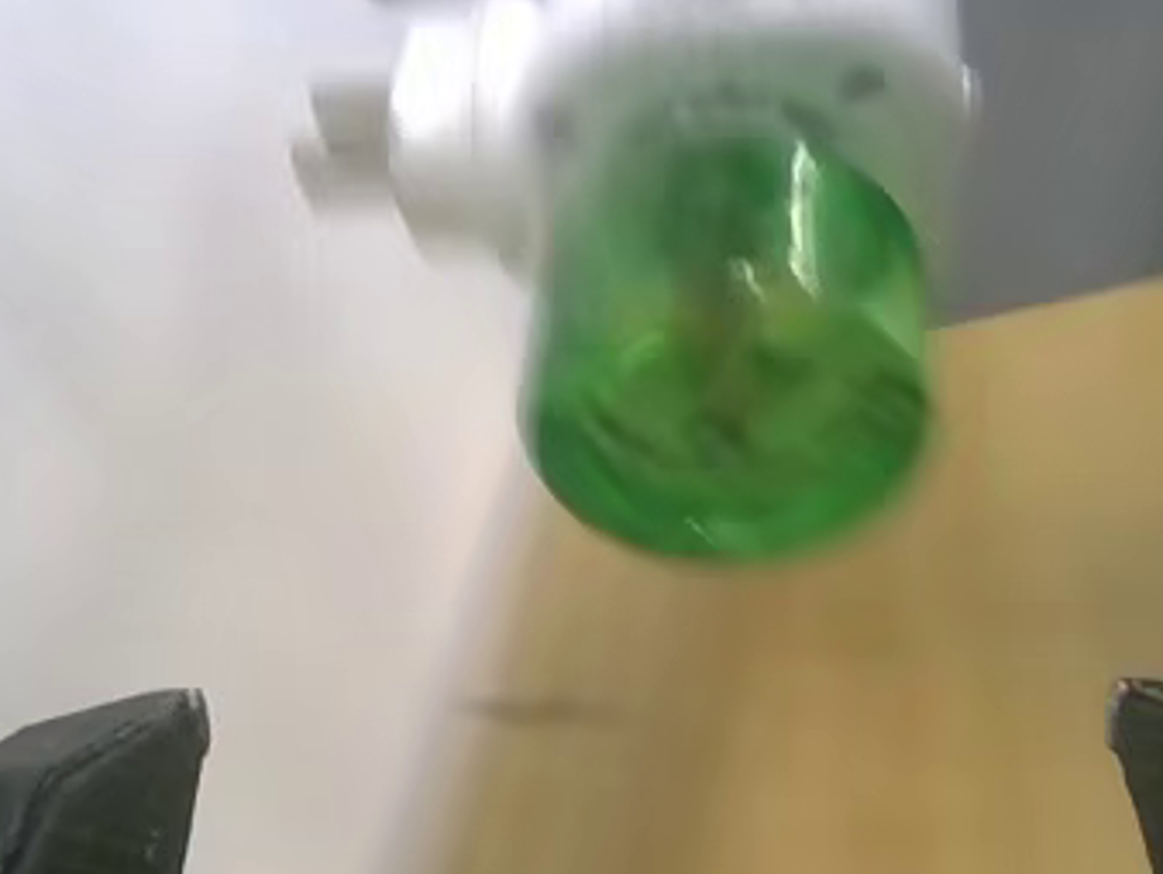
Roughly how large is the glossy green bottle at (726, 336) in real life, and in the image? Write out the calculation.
Physical size ≈ 4.6 cm
Edge pixels: (726, 132), (726, 559)
Size in pixels = 559 - 132 = 427 px
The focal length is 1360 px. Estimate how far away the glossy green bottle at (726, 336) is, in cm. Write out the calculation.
Depth = focal length · physical size / size in pixels = 1360 · 4.6 / 427 = 14.7 cm
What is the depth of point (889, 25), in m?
0.14
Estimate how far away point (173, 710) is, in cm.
9.5
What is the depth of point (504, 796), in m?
0.43
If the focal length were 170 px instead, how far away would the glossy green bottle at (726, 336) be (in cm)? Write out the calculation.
Depth = focal length · physical size / size in pixels = 170 · 4.6 / 427 = 1.8 cm
